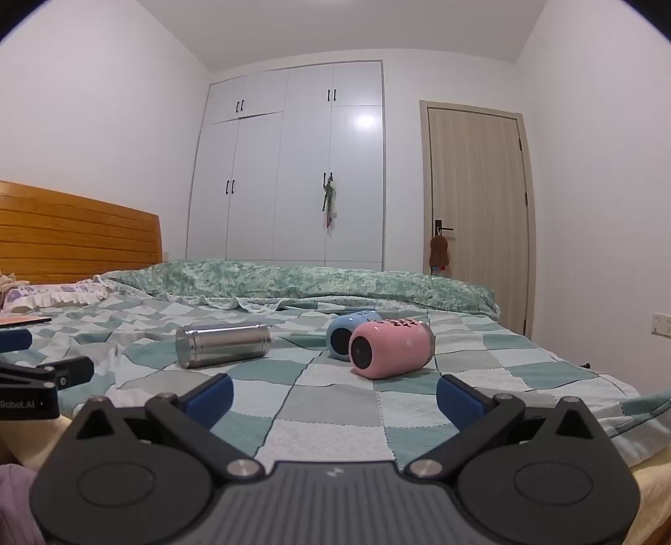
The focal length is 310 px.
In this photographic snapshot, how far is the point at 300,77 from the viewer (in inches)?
92.56

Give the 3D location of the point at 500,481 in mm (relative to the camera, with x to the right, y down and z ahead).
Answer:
(33, 35, 48)

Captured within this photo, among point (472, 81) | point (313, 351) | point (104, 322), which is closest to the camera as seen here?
point (313, 351)

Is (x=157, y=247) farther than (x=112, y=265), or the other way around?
(x=157, y=247)

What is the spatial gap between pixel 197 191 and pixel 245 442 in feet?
9.509

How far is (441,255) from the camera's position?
222.4 cm

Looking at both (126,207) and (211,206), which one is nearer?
(126,207)

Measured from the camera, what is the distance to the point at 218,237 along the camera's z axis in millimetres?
2569

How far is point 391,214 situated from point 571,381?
215.8 centimetres

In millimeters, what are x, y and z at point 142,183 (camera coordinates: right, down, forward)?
(-1494, -925, 1957)

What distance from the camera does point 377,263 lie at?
2.351m

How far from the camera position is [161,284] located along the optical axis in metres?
1.350

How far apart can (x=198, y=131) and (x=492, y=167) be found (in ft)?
8.958

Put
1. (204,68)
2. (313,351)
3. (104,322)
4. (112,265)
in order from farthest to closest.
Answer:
1. (204,68)
2. (112,265)
3. (104,322)
4. (313,351)

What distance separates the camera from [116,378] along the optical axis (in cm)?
31.1

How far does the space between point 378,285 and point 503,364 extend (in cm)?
75.5

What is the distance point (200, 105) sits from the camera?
97.02 inches

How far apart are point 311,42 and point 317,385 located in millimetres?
3107

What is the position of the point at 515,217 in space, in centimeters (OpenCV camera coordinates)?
(144.1, -68.3, 213.9)

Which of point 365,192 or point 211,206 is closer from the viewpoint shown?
point 365,192

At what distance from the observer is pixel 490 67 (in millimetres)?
2042

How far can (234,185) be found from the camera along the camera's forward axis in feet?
8.250

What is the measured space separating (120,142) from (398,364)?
2.386 metres
